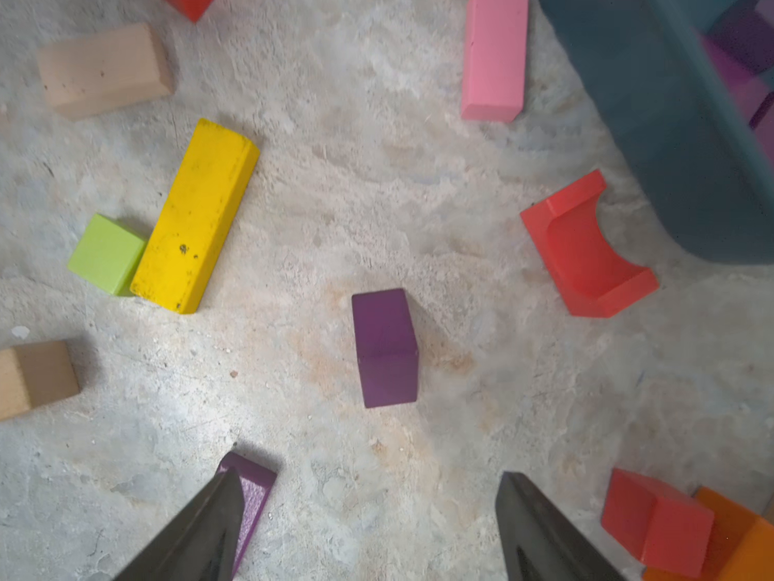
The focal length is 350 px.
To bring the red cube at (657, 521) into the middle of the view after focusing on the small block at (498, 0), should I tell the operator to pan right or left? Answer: right
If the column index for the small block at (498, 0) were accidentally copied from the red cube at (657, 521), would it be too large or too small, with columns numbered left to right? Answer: too large
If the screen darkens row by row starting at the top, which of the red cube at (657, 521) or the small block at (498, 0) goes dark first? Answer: the small block
